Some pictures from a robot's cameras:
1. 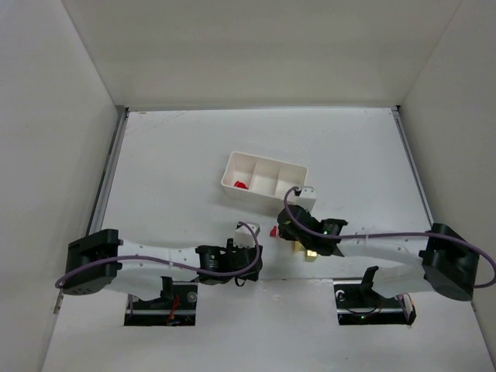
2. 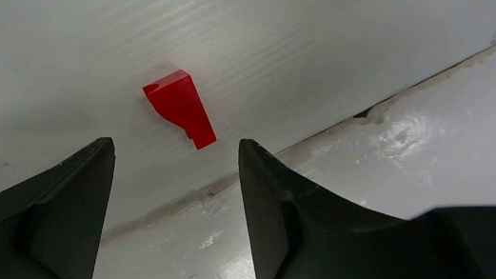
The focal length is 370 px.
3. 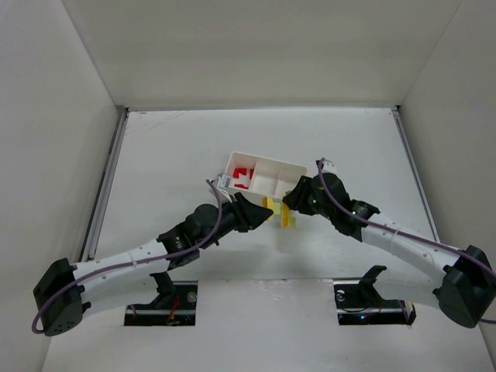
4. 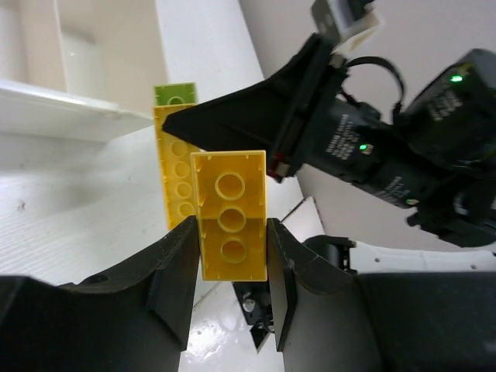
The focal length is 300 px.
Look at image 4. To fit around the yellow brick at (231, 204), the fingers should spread 1.2 inches.
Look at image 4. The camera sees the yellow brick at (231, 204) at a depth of 5.4 inches.
